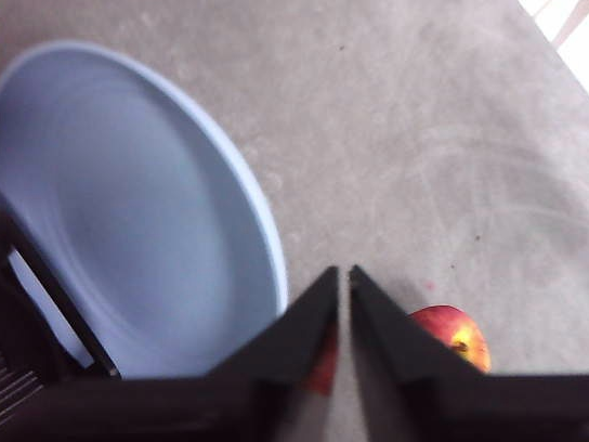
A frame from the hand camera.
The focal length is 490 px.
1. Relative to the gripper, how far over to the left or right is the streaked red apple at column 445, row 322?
7.7 cm right
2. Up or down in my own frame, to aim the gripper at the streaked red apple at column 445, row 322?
down
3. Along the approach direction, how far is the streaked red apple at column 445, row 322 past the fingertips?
21.1 cm
